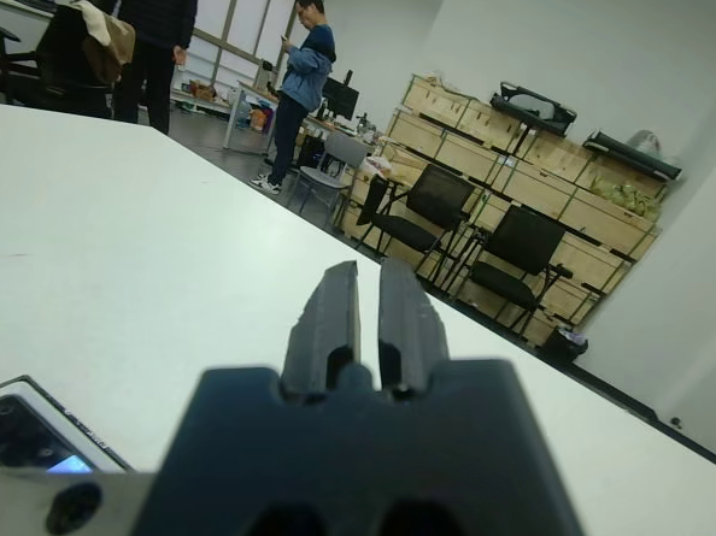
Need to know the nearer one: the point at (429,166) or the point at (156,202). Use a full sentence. For the point at (429,166) versus the point at (156,202), closer to the camera is the point at (156,202).
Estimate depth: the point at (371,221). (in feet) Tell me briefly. The point at (371,221) is at a depth of 7.7 ft.
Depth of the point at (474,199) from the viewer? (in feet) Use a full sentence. In camera coordinates, the point at (474,199) has a depth of 8.7 ft.
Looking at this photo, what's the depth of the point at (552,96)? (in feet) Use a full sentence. The camera sees the point at (552,96) at a depth of 9.0 ft.
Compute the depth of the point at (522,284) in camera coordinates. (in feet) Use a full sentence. From the lens, the point at (522,284) is about 7.5 ft away.
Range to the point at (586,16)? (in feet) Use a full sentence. The camera sees the point at (586,16) at a depth of 8.5 ft.
